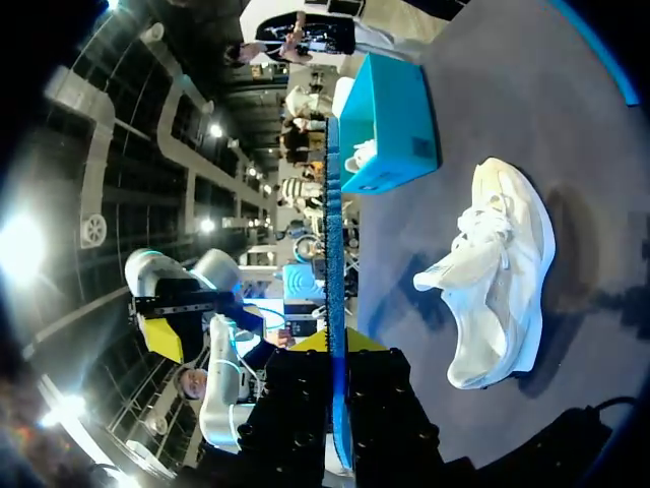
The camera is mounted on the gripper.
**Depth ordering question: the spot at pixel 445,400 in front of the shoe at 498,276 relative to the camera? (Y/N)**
N

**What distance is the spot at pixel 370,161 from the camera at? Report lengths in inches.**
Depth: 15.4 in.

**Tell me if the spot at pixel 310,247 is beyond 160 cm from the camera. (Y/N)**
Y

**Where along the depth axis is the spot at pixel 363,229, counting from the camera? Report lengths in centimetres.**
I'd say 91.8 cm.

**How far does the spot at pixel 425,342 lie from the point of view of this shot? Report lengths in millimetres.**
Roughly 438 mm from the viewpoint.

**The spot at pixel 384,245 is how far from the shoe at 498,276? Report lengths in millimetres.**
The distance is about 533 mm.

